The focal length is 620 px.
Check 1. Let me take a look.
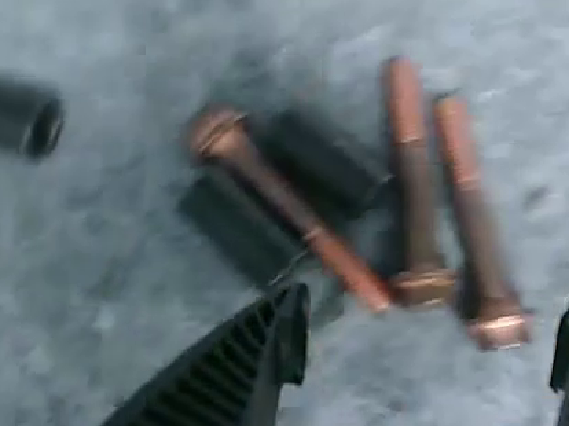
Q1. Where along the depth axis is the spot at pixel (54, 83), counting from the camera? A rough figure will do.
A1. 19 centimetres

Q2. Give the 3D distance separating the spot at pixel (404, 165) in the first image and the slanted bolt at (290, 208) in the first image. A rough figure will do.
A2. 3 centimetres

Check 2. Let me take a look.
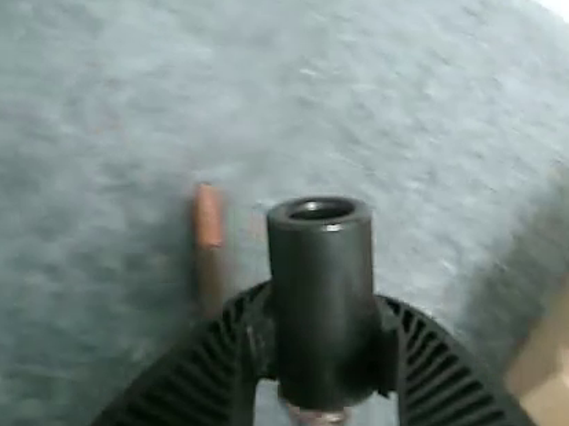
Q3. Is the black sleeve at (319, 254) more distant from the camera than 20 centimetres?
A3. Nope

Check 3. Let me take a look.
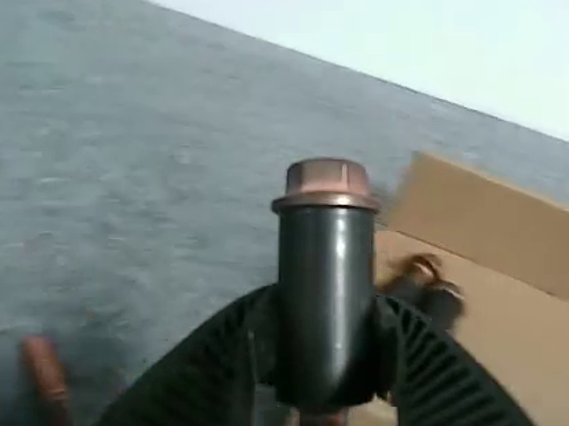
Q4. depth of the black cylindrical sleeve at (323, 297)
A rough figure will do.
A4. 12 centimetres

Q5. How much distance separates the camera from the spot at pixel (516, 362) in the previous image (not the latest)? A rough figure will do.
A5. 22 centimetres

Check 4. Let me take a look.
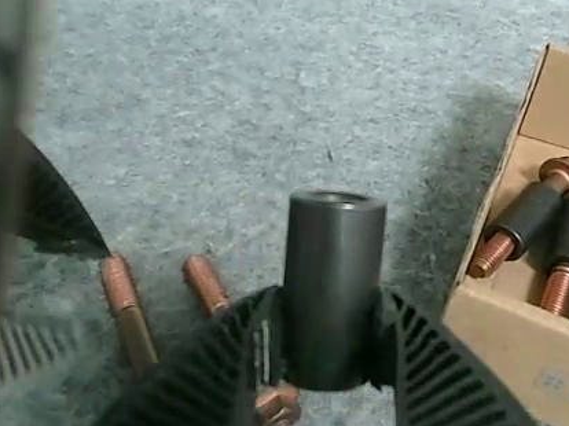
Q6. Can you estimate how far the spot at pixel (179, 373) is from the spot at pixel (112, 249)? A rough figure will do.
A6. 16 centimetres

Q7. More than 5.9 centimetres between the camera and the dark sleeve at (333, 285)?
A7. Yep

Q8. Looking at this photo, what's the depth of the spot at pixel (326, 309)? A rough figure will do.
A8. 12 centimetres

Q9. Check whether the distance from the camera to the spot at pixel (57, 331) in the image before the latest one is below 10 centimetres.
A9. Nope

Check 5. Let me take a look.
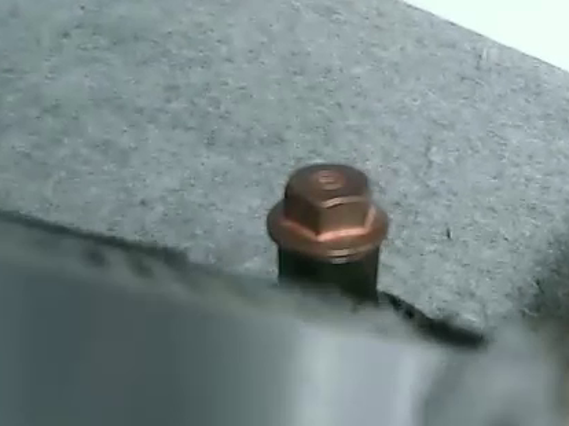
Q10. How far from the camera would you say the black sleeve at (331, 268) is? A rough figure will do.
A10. 9 centimetres

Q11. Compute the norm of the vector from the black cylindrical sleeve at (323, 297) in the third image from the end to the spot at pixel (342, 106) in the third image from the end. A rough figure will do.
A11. 31 centimetres

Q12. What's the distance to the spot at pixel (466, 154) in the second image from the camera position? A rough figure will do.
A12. 29 centimetres

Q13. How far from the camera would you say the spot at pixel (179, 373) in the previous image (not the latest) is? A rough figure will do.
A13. 10 centimetres

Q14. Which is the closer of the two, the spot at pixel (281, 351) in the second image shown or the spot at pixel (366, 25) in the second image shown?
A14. The spot at pixel (281, 351) in the second image shown

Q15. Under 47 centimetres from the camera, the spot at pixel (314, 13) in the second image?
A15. Yep

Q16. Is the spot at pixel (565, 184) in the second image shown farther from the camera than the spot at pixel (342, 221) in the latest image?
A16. Yep

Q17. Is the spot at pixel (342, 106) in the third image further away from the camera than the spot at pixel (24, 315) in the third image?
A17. Yep

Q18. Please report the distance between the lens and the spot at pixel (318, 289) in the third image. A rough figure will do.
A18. 12 centimetres

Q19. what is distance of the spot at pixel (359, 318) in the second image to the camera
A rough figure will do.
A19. 12 centimetres

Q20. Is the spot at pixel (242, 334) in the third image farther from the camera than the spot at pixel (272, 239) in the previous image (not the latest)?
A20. Nope

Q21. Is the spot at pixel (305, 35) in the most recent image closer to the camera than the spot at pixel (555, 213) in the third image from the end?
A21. Nope

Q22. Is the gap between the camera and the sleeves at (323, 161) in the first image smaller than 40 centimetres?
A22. Yep

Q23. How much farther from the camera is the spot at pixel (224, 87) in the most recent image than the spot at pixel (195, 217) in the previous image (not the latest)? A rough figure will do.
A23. 9 centimetres

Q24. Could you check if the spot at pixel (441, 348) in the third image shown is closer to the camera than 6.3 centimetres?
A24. Nope

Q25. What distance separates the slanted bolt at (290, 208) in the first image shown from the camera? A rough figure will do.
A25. 17 centimetres

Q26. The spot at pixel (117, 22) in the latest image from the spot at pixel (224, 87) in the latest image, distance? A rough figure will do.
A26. 8 centimetres

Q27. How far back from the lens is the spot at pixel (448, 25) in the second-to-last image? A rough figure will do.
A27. 37 centimetres

